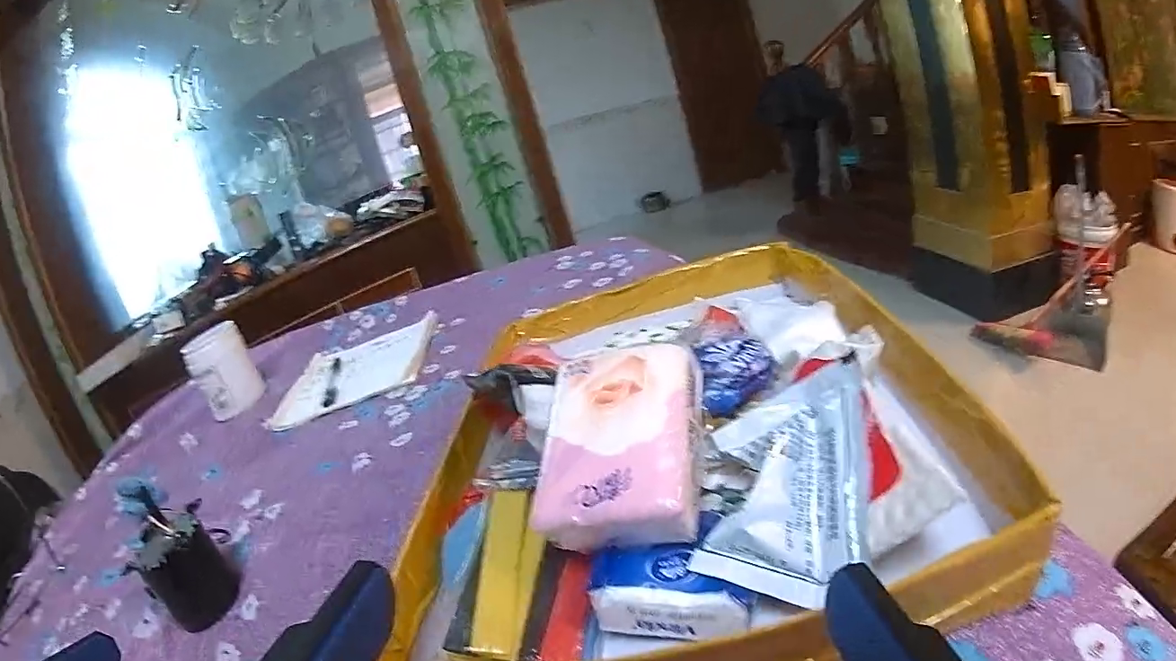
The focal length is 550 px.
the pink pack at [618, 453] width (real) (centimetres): 5.7
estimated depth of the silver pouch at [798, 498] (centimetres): 17.3
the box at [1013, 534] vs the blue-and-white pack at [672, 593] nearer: box
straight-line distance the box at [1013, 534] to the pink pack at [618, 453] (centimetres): 13.2
